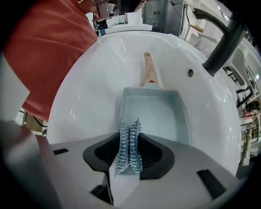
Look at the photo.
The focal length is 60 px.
Prompt: Is the scrubber near <128, 152> or is point <162, 98> the farther one from the camera?
Response: point <162, 98>

Prompt: Is point <135, 88> or is point <121, 130> the farther one from the camera?
Response: point <135, 88>

Prompt: Is point <186, 88> or is point <113, 54> the farther one from the camera?
Response: point <113, 54>

Prompt: Between point <158, 93> and the scrubber near <128, 152>, what's the distance?
Response: 0.159 m

Prompt: What's the camera's distance to point <158, 93>?
Response: 0.168 m

Prompt: Camera-to-point <177, 58> range?
Response: 0.140 m

Prompt: Please estimate how far point <162, 98> lies from point <186, 88>.
Response: 0.071 m

